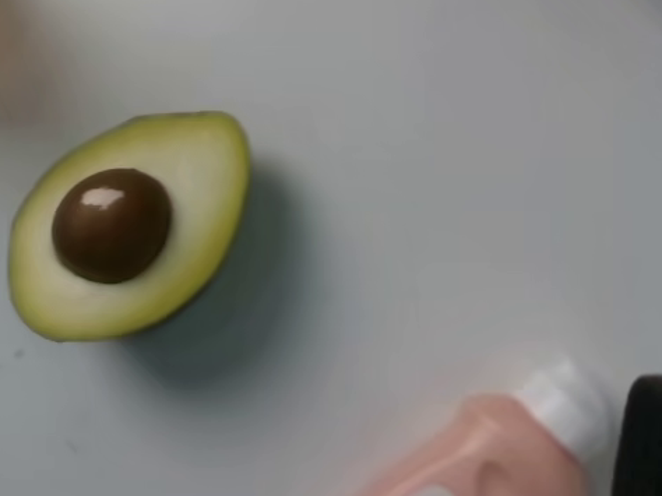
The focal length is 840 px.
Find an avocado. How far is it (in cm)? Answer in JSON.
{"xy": [129, 224], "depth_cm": 23.7}
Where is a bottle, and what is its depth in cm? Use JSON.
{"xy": [481, 468], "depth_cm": 24.5}
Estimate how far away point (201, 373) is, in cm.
28.5
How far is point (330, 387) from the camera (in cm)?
27.9
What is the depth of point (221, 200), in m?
0.24
